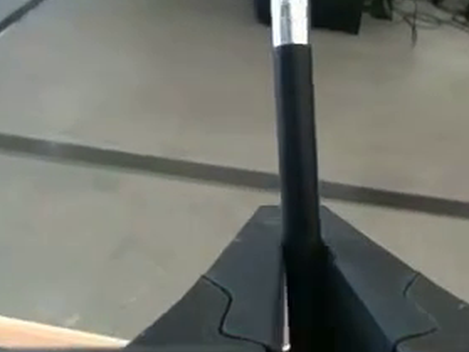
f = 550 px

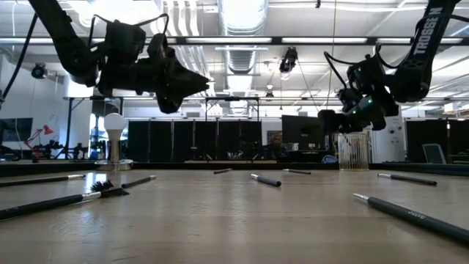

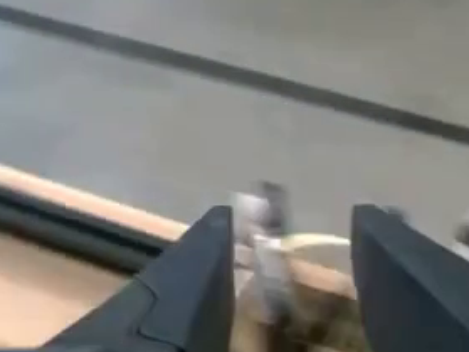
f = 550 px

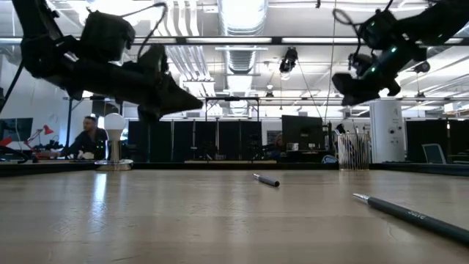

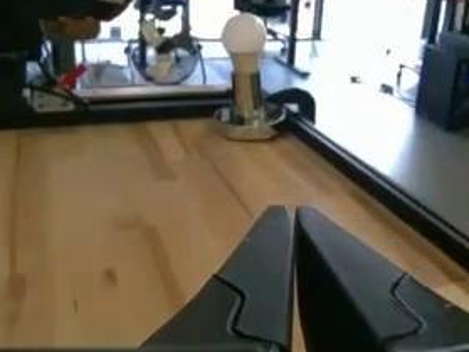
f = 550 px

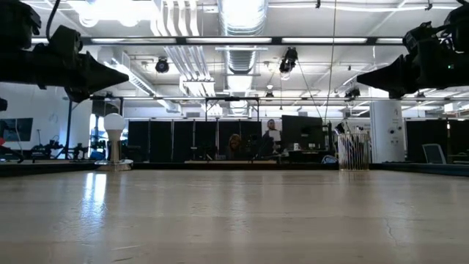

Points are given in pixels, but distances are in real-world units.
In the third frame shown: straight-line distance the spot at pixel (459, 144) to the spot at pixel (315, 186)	0.47 m
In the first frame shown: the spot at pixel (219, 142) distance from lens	1.72 m
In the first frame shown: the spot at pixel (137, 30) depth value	2.28 m
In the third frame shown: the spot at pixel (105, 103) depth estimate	1.57 m
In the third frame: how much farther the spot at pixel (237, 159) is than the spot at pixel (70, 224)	1.17 m
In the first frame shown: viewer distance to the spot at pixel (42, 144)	1.68 m
